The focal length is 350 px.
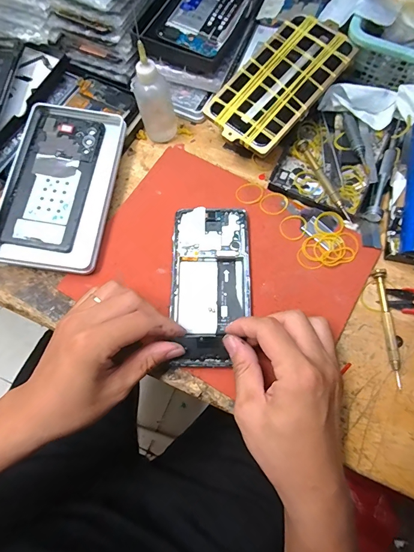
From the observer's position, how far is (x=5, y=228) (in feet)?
1.155

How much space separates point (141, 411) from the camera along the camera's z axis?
3.115ft

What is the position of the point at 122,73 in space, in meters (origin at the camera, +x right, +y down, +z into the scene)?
(-0.100, -0.240, 0.420)

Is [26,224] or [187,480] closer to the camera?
[26,224]

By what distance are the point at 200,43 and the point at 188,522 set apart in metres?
0.543

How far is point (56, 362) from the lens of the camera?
0.871 ft

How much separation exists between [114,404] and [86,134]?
0.288m

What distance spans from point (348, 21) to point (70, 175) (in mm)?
331

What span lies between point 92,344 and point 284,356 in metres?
0.138

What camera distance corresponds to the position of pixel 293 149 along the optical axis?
0.392 meters

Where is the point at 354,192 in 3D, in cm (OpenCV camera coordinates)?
(15.6, -8.8, 37.4)

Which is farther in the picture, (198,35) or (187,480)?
(187,480)

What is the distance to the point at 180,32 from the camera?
38.5cm

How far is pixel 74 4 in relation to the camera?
1.230 feet

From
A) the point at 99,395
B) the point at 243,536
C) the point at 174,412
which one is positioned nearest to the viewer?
the point at 99,395

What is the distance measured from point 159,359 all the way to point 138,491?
0.839 ft

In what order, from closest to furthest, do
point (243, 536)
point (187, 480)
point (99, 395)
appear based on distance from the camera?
point (99, 395) < point (243, 536) < point (187, 480)

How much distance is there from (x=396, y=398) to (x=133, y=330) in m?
0.233

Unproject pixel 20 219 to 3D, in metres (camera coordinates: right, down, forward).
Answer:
(-0.186, -0.057, 0.355)

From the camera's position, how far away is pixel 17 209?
0.360 meters

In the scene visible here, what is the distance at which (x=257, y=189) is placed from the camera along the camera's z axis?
37.8cm

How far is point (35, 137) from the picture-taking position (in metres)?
0.383

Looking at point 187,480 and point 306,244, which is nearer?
point 306,244
